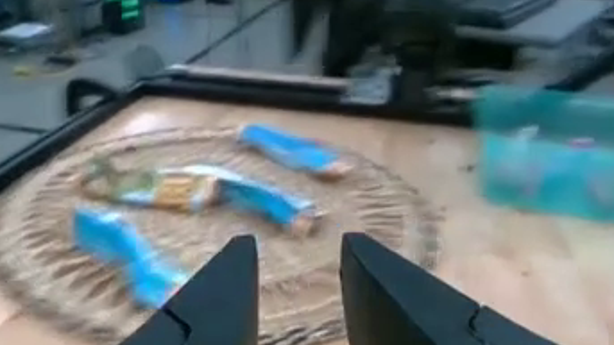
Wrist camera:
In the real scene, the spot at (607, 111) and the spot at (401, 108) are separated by 22.6 centimeters, point to point.
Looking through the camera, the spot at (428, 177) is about 60.5 centimeters away.
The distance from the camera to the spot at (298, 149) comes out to 58.0 centimeters.
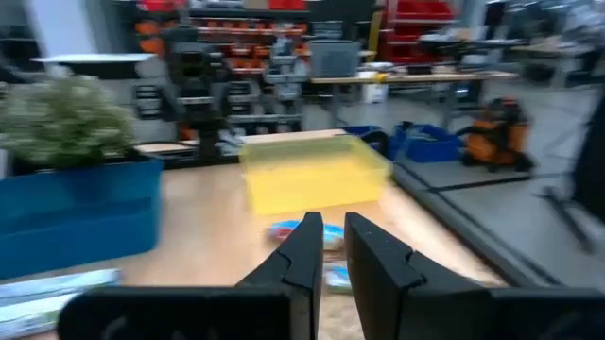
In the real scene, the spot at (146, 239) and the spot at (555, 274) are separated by 190.6 centimeters, point to point.
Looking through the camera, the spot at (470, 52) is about 350.7 centimeters away.
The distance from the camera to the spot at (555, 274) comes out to 152.9 centimeters.
